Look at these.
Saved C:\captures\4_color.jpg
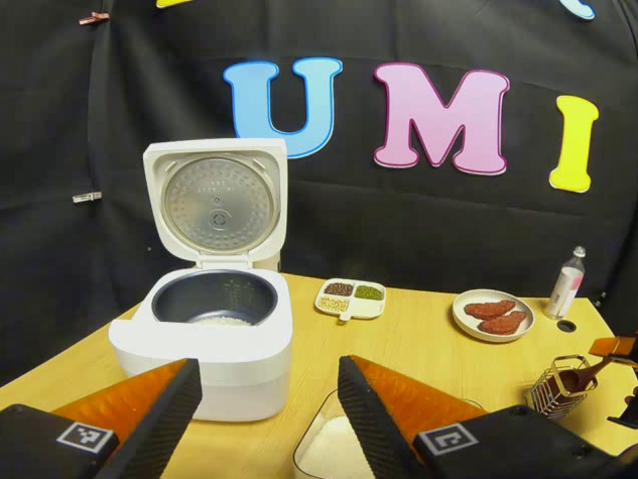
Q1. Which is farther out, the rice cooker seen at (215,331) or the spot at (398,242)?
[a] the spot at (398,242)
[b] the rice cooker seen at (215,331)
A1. a

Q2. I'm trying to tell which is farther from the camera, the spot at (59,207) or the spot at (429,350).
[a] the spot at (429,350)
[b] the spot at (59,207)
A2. b

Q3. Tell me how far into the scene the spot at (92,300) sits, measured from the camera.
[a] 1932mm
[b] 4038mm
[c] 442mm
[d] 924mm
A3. d

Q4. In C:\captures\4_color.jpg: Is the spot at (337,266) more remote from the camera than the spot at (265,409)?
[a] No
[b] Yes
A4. b

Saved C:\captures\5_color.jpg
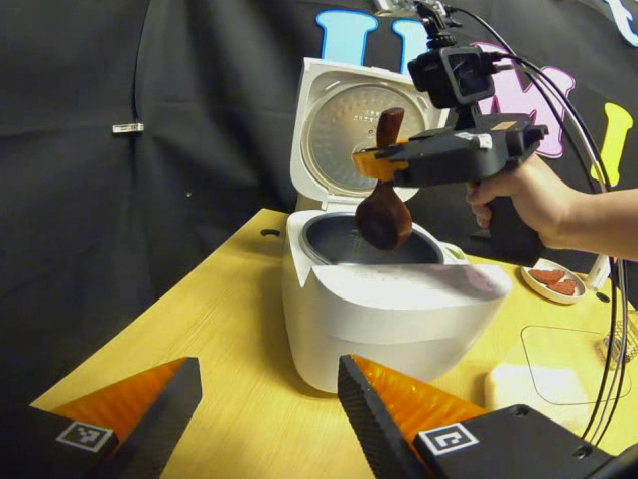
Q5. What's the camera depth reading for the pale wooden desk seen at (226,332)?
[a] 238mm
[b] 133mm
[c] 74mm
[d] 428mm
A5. d

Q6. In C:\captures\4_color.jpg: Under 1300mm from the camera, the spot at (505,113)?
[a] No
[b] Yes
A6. b

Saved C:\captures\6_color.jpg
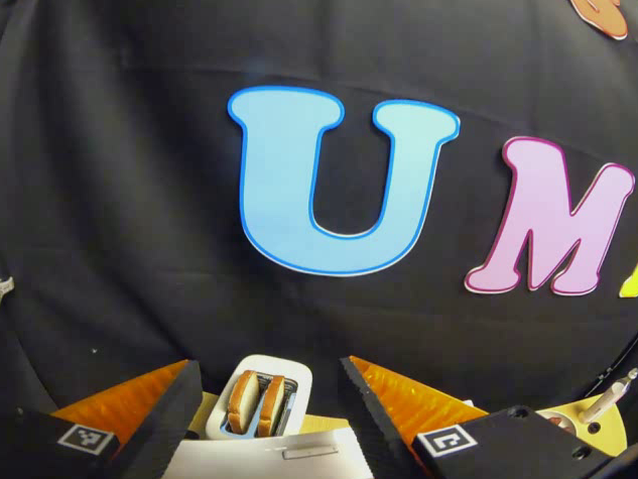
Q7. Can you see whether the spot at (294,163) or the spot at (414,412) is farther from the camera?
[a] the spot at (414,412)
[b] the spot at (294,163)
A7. b

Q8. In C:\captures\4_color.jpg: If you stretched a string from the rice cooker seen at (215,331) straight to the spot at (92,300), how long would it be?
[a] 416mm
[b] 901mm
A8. b

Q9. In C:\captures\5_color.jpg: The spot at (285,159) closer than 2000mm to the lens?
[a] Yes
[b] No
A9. a

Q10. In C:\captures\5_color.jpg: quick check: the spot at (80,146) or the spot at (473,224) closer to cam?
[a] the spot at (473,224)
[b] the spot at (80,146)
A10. b

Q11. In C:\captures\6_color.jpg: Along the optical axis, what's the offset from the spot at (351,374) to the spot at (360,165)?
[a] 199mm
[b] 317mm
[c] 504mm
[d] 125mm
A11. b

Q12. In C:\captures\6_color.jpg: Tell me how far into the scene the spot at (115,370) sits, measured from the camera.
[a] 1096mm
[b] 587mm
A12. b

